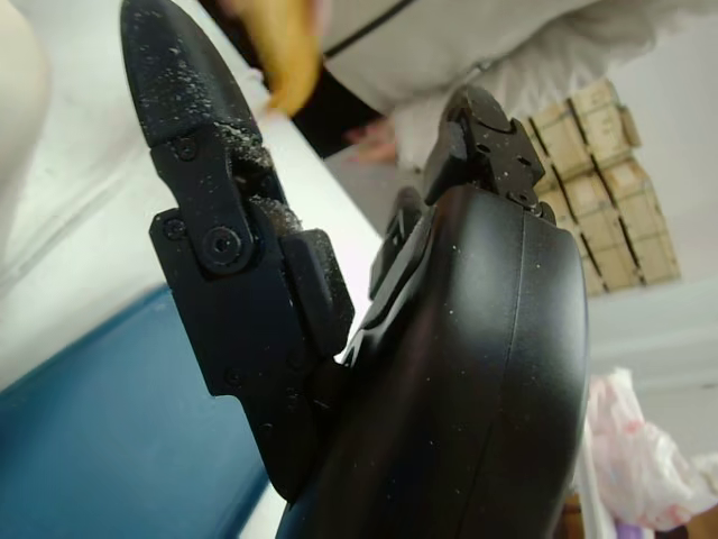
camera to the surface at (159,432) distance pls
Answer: Roughly 23.1 centimetres from the viewpoint.
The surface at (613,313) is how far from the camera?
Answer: The surface at (613,313) sits about 312.1 centimetres away.
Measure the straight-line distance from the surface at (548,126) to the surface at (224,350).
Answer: I get 325.7 centimetres.
